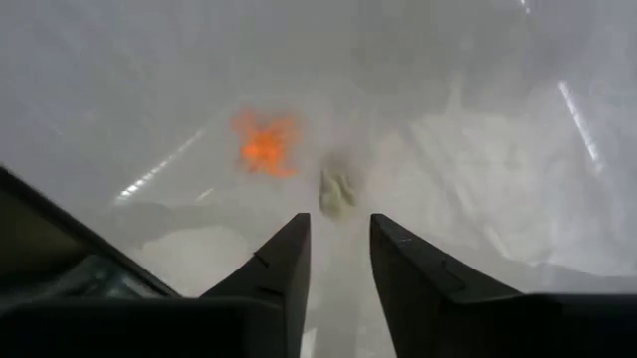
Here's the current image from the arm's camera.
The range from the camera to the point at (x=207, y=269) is 21.3 cm.
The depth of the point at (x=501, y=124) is 12.3 cm.
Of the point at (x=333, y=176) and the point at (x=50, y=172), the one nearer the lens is the point at (x=333, y=176).
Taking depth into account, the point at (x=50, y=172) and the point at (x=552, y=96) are 25.2 cm apart.
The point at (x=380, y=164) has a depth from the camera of 14.3 cm.
